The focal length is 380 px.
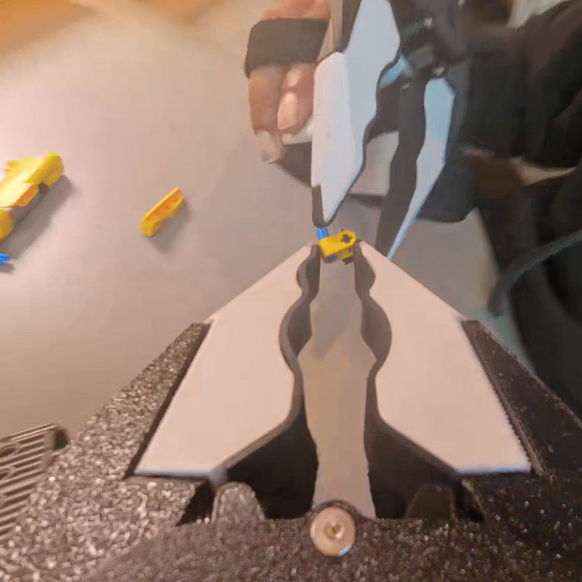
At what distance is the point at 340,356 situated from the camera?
0.218 m

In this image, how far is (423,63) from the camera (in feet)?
0.607

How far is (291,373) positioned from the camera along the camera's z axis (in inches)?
3.25

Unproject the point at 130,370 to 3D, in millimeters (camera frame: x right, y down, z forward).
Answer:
(-72, 37, 192)

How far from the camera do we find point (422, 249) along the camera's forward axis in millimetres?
283

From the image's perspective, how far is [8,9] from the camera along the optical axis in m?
0.325

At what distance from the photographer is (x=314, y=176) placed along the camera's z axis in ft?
0.494

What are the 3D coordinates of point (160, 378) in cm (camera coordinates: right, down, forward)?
(-2.6, 1.8, 8.5)

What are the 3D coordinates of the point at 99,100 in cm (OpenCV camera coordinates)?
(-13.0, -13.4, 29.1)

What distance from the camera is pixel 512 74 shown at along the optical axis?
32.5 centimetres

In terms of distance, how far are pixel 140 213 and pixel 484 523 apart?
0.237 metres

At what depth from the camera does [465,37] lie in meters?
0.191

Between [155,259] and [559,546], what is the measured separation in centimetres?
21.8

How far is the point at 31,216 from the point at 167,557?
0.225 metres

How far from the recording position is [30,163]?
0.749 feet
